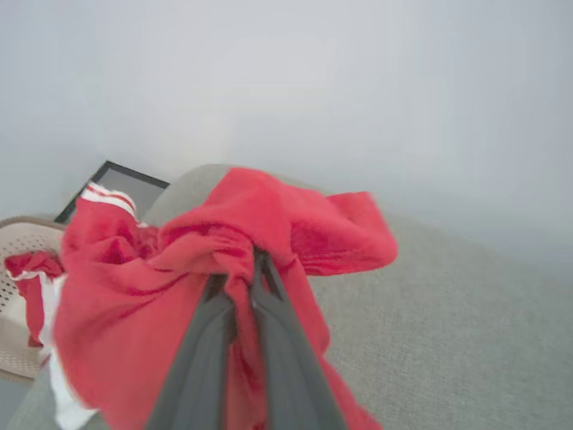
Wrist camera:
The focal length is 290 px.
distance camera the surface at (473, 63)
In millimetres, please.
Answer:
346 mm from the camera.
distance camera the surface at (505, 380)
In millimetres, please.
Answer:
280 mm from the camera.
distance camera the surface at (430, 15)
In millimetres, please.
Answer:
322 mm from the camera.
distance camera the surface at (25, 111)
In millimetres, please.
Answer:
475 mm from the camera.
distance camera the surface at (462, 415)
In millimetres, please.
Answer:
254 mm from the camera.
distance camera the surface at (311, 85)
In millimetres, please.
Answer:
415 mm from the camera.
